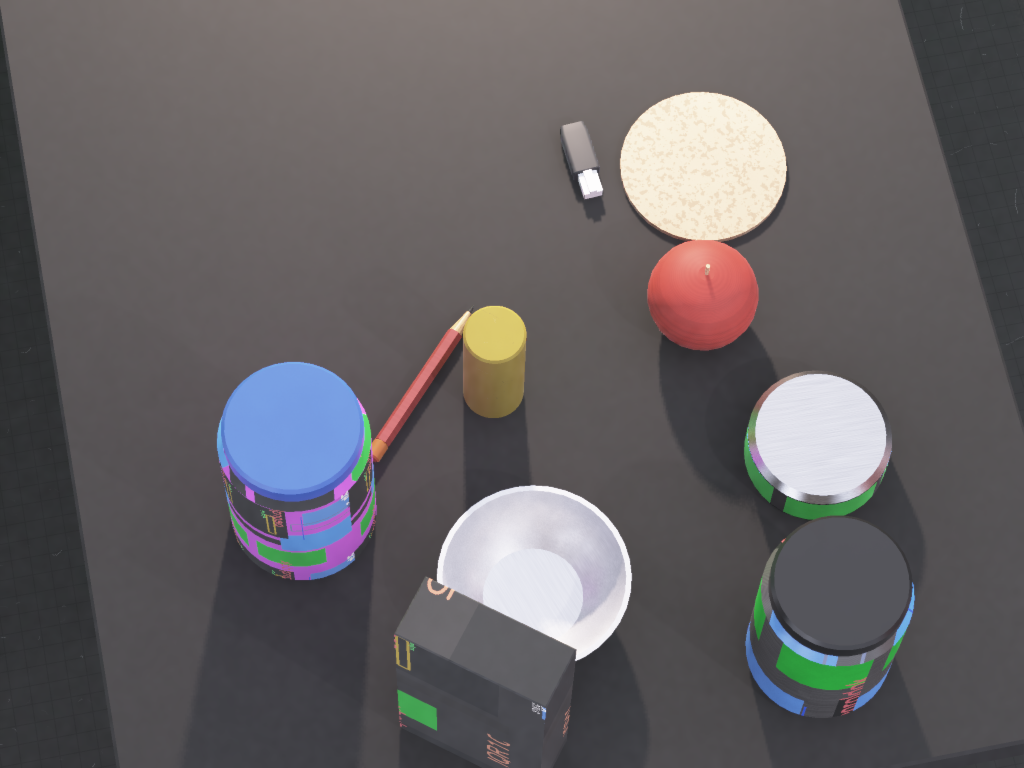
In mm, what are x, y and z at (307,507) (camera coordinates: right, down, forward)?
(-112, 68, 1650)

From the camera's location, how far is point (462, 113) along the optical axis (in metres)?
1.884

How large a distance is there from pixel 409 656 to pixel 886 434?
1.129ft

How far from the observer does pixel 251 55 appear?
1.898m

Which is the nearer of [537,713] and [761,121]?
[537,713]

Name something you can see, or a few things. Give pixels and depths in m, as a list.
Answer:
- coaster (703, 167): 1.867 m
- cylinder (494, 361): 1.726 m

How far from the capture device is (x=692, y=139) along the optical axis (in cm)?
187.4

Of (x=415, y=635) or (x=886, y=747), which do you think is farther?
(x=886, y=747)

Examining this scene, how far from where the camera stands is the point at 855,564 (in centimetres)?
164.0

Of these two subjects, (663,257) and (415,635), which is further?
(663,257)

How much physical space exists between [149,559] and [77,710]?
65.3 centimetres

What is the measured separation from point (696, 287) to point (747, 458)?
4.16 inches

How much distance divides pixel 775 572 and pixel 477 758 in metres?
0.208

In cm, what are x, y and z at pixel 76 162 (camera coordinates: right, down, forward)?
(-27.0, -13.7, 186.6)

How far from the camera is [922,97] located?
1.893 metres

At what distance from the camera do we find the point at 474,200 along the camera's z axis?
6.103 ft

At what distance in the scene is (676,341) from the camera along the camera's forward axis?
5.892 feet

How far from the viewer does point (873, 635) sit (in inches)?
63.93
